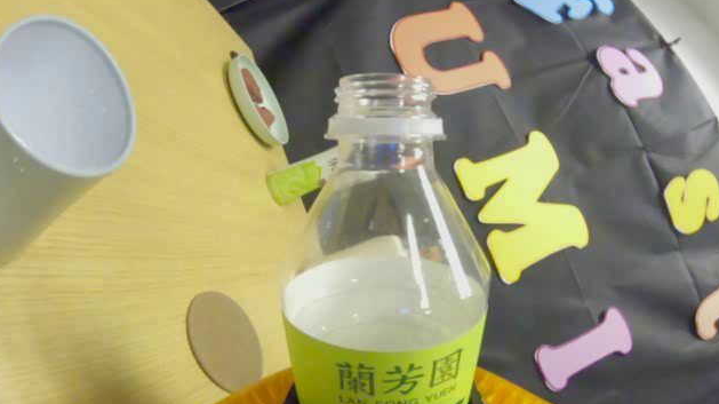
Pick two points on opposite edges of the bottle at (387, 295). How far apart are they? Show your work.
Real size ≈ 5.7 cm
Edges: (288, 276), (485, 314)
Apparent size = √((485 − 288)² + (314 − 276)²) = 201 px
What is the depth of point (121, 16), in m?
0.267
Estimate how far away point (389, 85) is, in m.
0.096
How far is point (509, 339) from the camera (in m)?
0.798
